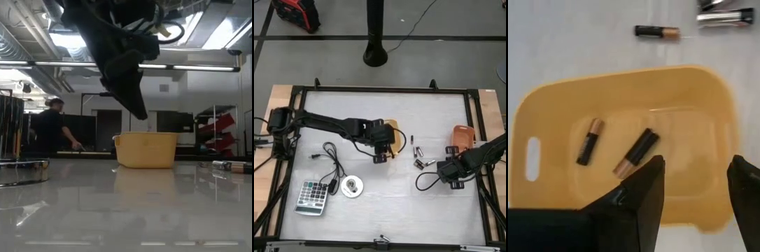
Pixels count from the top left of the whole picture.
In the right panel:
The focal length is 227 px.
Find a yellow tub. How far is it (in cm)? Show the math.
Location: (548, 113)
Opposite edges: (512, 132), (737, 152)
Apparent size = √((737 − 512)² + (152 − 132)²) = 226 px
Real size ≈ 16.9 cm
Distance from the camera = focal length × real size ÷ apparent size = 227 × 16.9 ÷ 226 = 17.0 cm
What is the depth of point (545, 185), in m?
0.189
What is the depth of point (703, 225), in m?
0.171
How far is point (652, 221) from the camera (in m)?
0.077
